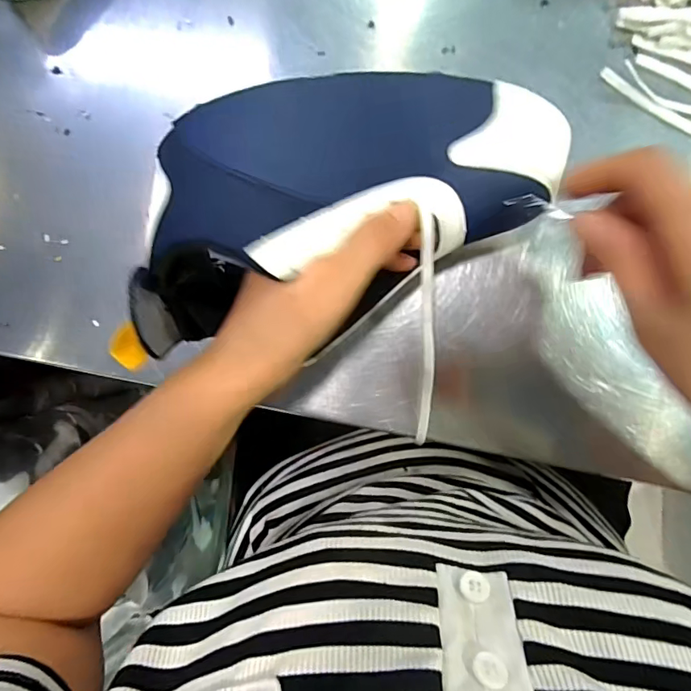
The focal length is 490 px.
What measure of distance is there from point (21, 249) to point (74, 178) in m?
0.07

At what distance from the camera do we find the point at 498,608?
18.0cm

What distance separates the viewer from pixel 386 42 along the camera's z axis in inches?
12.96

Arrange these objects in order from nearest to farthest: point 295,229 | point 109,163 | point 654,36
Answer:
1. point 295,229
2. point 654,36
3. point 109,163

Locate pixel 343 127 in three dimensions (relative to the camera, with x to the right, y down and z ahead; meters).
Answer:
(-0.001, -0.106, 0.235)

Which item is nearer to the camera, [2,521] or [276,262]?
[276,262]

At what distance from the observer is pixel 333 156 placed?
235 mm

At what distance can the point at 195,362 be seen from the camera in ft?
0.83

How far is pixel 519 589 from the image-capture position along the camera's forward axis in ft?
0.61

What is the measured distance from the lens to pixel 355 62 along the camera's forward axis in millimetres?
333

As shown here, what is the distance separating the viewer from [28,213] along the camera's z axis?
0.36 metres

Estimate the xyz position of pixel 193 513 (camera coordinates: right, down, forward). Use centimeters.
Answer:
(-25.1, 27.8, 80.5)

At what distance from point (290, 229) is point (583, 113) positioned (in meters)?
0.23

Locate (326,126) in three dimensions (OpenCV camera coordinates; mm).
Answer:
(-9, -105, 234)

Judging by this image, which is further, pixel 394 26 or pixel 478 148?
pixel 394 26

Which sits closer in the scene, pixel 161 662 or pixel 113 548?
pixel 161 662

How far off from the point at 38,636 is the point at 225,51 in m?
0.37

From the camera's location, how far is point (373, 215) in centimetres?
23.8

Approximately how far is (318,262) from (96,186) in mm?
235

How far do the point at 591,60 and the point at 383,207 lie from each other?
194 mm

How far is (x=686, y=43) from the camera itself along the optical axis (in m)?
0.30

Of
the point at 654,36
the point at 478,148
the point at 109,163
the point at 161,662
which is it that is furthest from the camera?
the point at 109,163

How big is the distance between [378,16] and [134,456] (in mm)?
318
